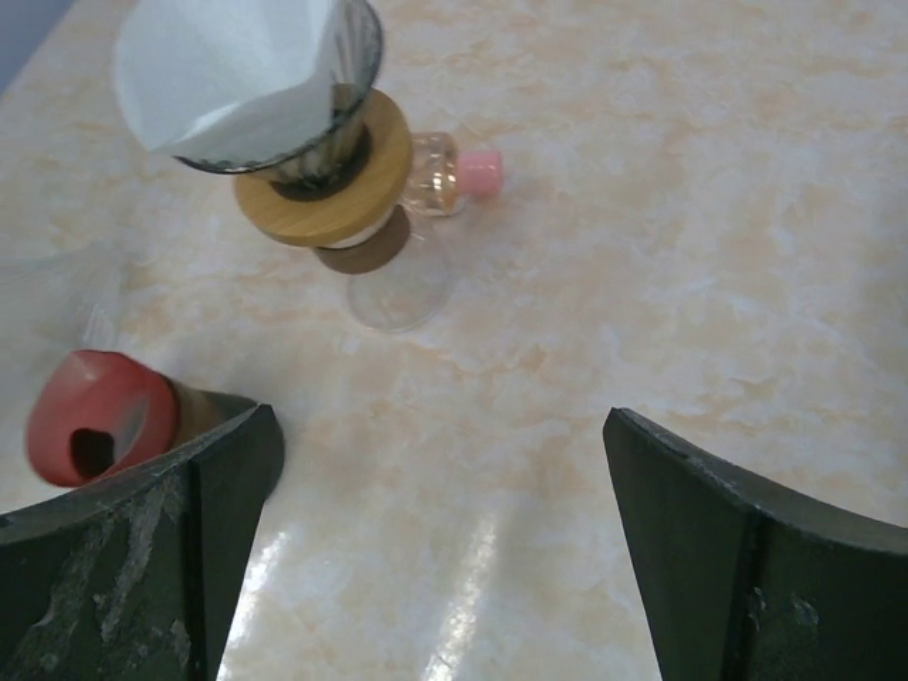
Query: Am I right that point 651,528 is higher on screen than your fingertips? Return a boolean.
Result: False
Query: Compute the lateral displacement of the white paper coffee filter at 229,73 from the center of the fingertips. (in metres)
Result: 0.094 metres to the left
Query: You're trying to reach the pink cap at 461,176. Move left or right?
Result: Right
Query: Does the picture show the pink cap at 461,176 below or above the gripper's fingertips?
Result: Above
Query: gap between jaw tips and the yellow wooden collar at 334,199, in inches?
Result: 6.8 inches
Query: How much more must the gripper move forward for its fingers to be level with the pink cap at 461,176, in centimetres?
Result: 27.4 centimetres
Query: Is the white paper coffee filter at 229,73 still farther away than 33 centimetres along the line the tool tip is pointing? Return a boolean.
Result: False
